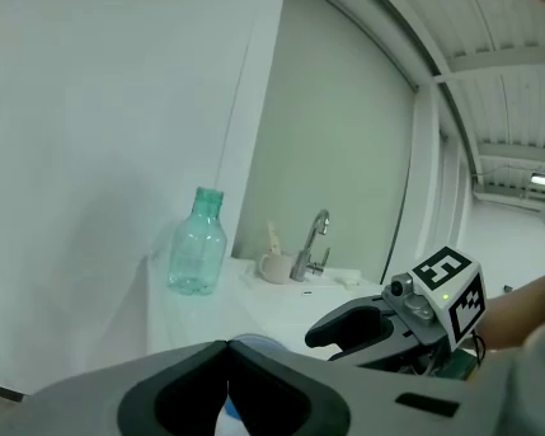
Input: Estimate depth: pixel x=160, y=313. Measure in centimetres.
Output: ~25.1 centimetres
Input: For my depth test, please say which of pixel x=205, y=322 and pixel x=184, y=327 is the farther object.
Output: Pixel x=205, y=322
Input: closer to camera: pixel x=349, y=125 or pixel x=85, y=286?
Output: Pixel x=85, y=286
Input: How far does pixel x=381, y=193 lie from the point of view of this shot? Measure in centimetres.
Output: ~140.4 centimetres
